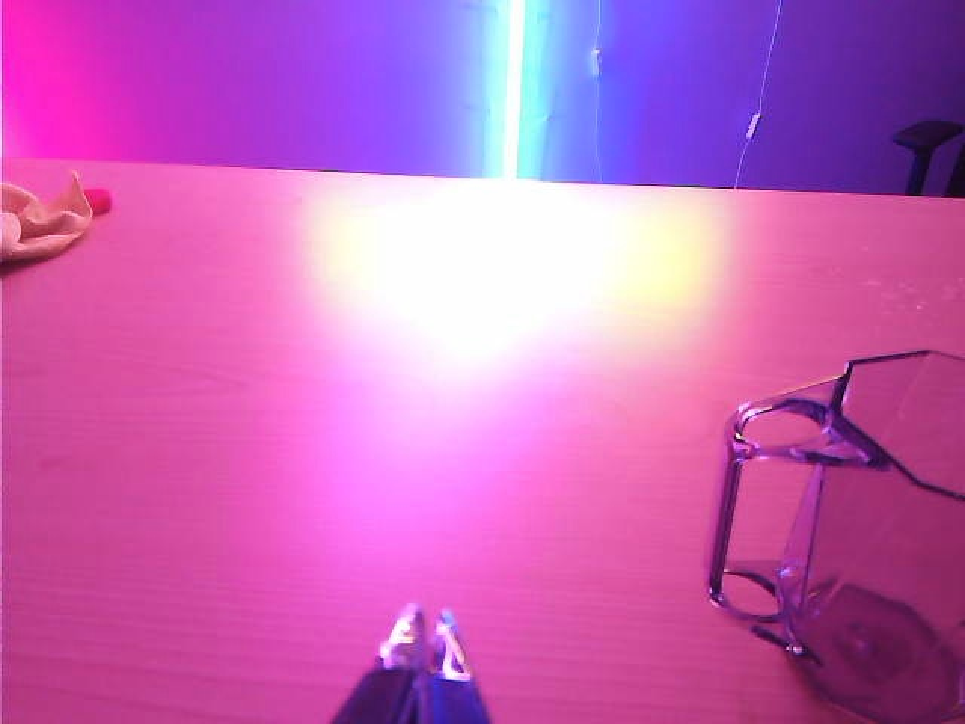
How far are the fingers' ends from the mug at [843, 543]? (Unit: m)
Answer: 0.151 meters.
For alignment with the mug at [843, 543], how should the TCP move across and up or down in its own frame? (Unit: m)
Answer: Right 0.109 meters, then down 0.062 meters.
